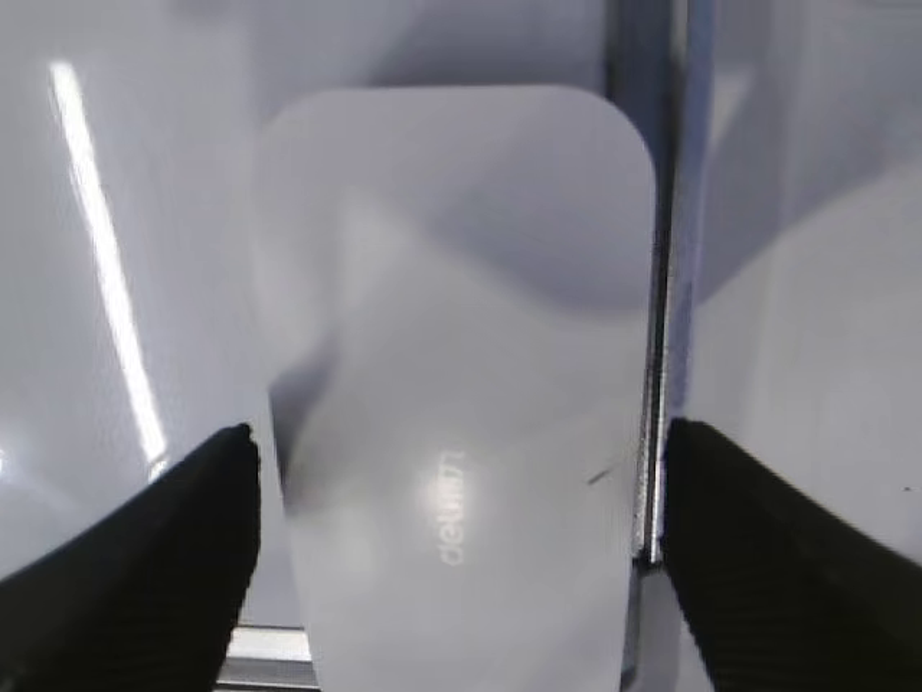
Question: How far to the side of the end effector does the large white dry-erase blackboard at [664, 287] lie? No need to be exact.
Answer: right 39 mm

Question: Going 10 mm along the direction the fingers point: short of the large white dry-erase blackboard still? Reply YES or NO.
Answer: YES

Question: Am I supposed to move up or down in my camera frame to point at the white glossy plastic eraser?
Answer: up

